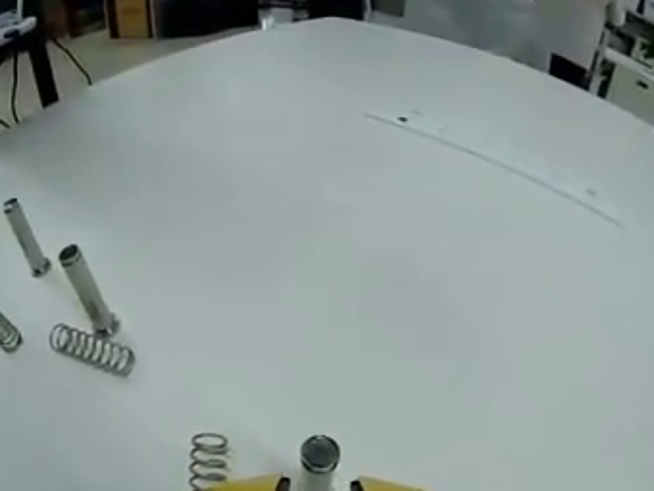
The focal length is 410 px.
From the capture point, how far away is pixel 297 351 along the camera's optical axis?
7.89 inches

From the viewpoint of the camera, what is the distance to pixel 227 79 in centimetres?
53.1

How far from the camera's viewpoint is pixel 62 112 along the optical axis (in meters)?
0.472

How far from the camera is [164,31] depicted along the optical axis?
4.157 meters

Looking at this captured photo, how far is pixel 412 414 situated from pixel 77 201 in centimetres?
30.4

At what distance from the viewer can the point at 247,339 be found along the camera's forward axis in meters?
0.204

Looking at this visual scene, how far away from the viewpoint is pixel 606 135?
0.528 metres

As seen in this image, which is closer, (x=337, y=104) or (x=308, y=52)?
(x=337, y=104)

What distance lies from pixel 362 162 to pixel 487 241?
5.11 inches

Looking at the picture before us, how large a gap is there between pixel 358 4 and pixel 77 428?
4.577m

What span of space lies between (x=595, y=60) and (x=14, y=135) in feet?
8.353

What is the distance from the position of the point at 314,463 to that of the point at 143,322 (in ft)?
0.477

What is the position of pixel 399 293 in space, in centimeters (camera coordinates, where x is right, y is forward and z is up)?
(4.2, 23.5, -2.8)

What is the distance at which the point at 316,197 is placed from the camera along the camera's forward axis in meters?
0.306

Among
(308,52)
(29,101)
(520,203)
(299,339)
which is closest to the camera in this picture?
(299,339)

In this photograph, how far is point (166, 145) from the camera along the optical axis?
0.370 meters

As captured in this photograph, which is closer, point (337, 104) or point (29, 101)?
point (337, 104)

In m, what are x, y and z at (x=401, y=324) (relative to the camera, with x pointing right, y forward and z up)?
(0.041, 0.217, -0.042)

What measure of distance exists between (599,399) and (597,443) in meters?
0.029

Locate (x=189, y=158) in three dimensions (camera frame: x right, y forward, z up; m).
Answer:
(-0.122, 0.348, 0.081)

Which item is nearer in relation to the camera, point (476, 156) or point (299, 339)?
point (299, 339)

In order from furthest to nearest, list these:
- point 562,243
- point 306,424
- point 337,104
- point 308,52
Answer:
point 308,52
point 337,104
point 562,243
point 306,424

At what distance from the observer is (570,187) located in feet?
1.193
